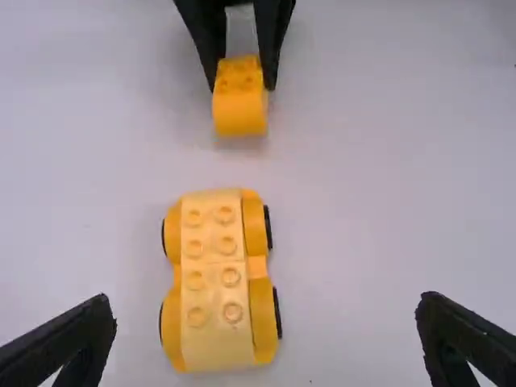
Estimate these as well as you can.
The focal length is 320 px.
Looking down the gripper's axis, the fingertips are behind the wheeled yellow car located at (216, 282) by 47 millimeters.
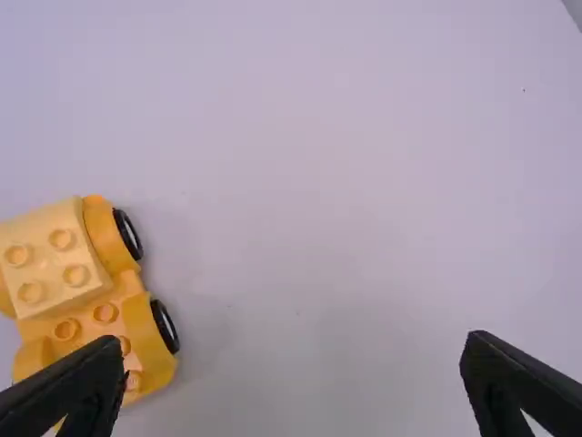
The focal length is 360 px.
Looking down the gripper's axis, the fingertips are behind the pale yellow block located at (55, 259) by 52 millimeters.
